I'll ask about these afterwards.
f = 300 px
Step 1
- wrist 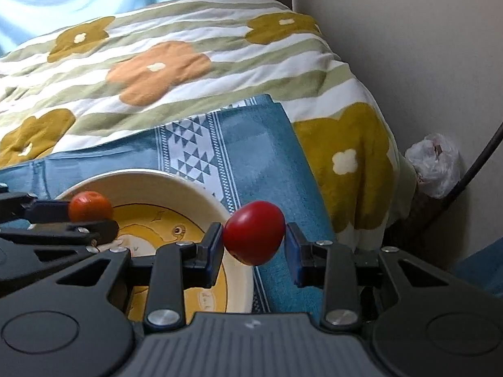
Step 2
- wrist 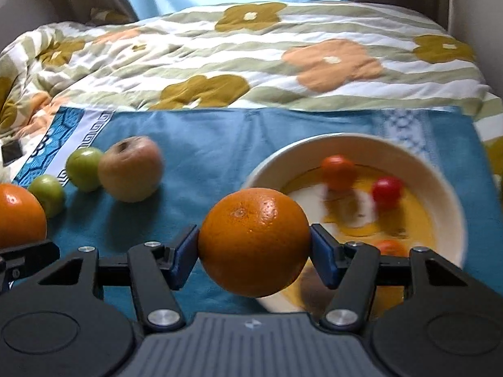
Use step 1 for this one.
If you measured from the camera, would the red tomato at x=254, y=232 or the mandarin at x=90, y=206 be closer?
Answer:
Should be the red tomato.
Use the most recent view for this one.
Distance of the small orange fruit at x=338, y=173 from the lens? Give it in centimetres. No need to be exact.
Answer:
Maybe 27 cm.
